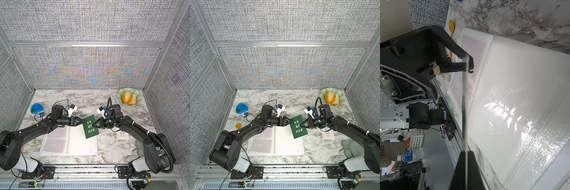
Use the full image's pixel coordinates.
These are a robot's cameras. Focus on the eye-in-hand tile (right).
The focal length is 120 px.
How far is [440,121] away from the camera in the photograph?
49.7cm

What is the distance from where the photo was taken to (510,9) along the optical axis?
0.839 feet

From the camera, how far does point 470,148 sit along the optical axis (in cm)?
36.9

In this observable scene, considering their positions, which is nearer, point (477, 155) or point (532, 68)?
point (532, 68)

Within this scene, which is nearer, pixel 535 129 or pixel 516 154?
pixel 535 129

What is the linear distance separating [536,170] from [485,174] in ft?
0.478

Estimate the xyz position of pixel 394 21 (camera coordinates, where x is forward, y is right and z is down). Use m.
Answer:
(0.121, -0.085, -0.072)

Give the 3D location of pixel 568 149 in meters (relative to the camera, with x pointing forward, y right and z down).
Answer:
(0.169, 0.120, 0.066)

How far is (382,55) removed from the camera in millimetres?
121

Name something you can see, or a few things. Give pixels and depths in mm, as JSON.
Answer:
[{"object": "open white photo album", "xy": [543, 107], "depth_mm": 192}]

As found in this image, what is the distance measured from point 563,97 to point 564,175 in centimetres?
9.5

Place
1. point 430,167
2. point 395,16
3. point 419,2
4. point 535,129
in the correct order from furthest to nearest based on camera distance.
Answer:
1. point 430,167
2. point 419,2
3. point 535,129
4. point 395,16

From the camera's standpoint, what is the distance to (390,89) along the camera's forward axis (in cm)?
13.7

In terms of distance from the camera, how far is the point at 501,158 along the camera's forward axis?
26.0cm

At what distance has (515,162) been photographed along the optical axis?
232 mm

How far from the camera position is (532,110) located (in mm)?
205

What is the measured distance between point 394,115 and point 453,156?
250mm

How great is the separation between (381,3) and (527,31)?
218mm
